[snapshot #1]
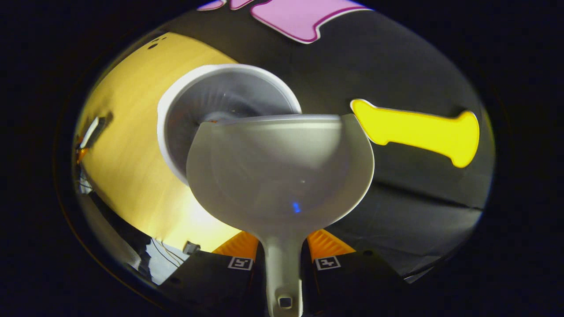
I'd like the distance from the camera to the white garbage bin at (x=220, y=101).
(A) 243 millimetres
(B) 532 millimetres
A
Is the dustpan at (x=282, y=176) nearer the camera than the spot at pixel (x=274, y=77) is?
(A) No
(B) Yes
B
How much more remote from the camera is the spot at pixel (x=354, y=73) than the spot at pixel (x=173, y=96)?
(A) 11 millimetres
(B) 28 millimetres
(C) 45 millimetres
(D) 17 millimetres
C
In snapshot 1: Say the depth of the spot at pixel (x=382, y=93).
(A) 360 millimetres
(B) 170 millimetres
B
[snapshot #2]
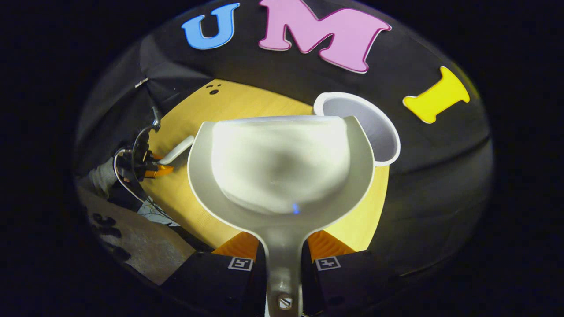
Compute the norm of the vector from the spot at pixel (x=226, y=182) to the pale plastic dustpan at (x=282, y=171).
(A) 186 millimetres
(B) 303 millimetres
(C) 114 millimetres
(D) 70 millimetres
D
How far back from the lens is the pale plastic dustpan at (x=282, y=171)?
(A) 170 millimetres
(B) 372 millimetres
A
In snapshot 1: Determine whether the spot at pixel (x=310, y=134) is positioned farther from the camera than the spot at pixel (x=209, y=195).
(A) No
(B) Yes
B
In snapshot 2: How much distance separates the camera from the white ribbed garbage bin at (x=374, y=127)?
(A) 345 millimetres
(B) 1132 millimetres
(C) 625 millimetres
A
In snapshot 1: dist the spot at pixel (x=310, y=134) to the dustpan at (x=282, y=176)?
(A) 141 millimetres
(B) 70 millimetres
B
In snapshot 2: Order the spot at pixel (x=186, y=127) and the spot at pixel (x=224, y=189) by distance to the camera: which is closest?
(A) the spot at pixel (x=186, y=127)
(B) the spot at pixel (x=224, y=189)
B
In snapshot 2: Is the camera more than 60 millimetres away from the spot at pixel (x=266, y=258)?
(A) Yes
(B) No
A
